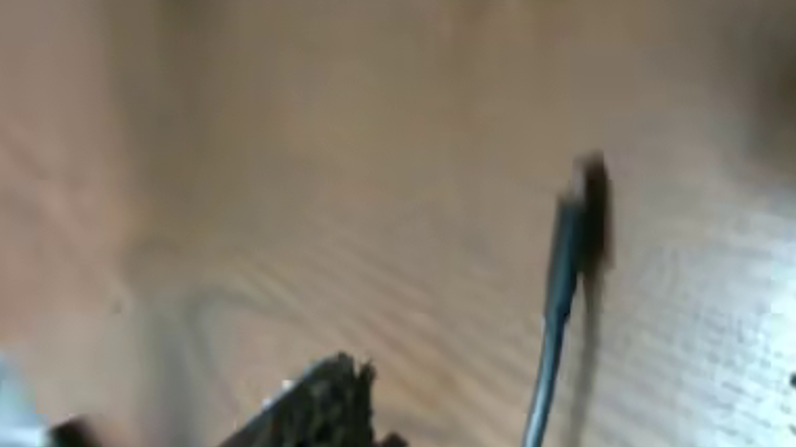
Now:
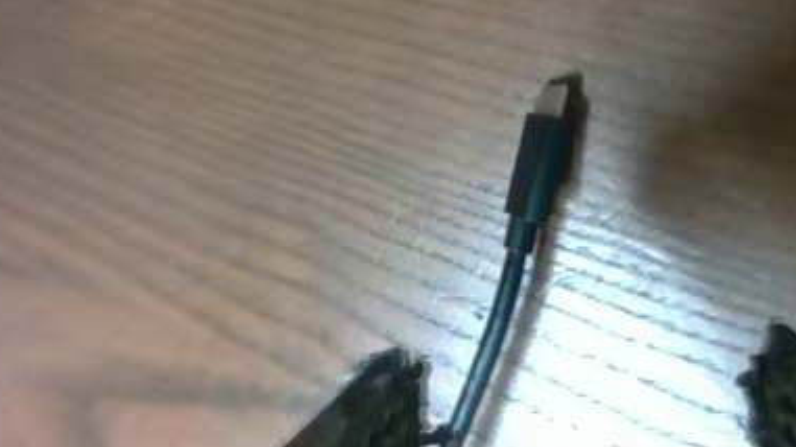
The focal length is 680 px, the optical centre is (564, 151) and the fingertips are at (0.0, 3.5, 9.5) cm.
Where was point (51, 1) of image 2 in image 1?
[266, 109]
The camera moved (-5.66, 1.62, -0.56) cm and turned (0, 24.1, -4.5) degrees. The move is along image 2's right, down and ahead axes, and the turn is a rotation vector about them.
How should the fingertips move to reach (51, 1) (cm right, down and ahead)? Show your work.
Same point in image 1: (266, 109)
Lens distortion: small
Corrected for the turn = (266, 109) rotated by (0, -24.1, 4.5) degrees = (-178, 48)
Parallax in x = -178 - 51 = -229 px
Pixels from centre = -178 - 564 = -742 px
Depth = (focal length * move right - pixels from centre * move ahead) / parallax = (680 * (-5.66) - (-742) * (-0.56)) / (-229) = (-3848.8 - 415.52) / (-229) = -4264.32 / (-229) = 18.6 cm
Right of the camera ≈ -14.2 cm
Down from the camera ≈ -4.2 cm
Offset = (right, down, depth) - fingertips = (-14.2, -4.2, 18.6) - (0.0, 3.5, 9.5) = (-14.2, -7.7, 9.1) cm
Would closing now pinch that exact spot? no
